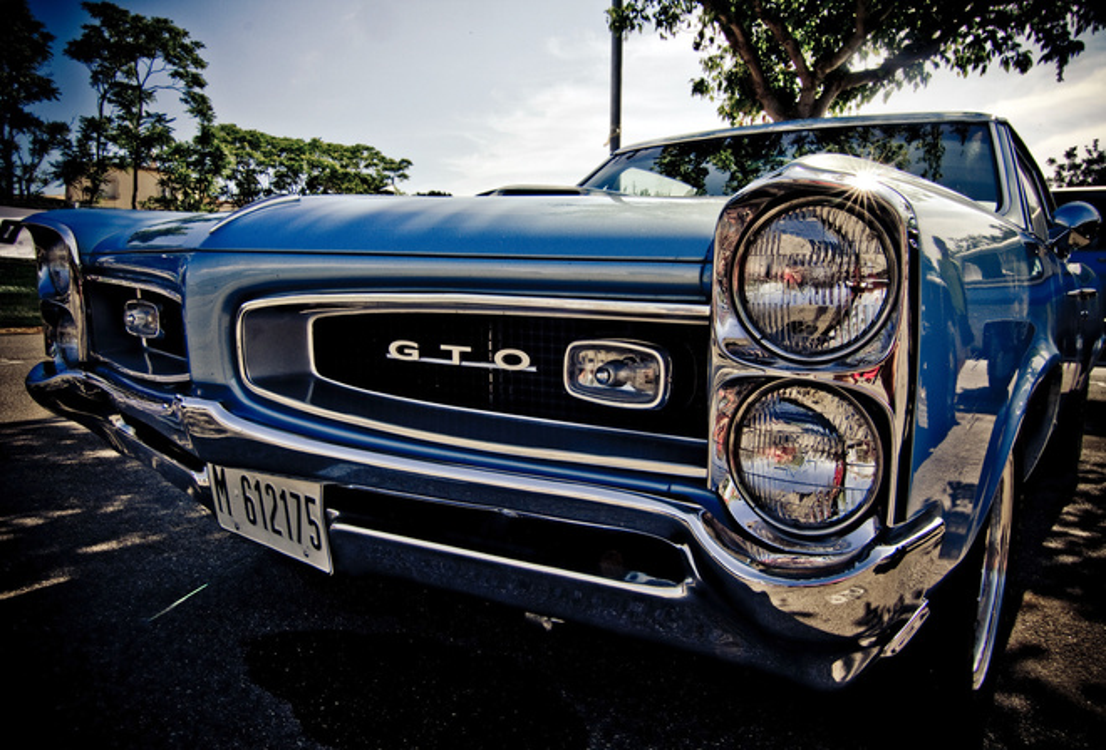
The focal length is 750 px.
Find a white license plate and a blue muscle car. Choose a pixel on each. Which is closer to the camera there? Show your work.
White license plate: at (273, 513), depth ≈ 128.3 cm
Blue muscle car: at (620, 384), depth ≈ 113.6 cm
Comparison: 113.6 < 128.3
Answer: blue muscle car
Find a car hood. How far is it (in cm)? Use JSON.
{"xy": [419, 230], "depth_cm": 124.1}
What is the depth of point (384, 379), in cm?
135.4
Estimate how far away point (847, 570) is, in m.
0.895
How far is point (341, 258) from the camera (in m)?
1.246
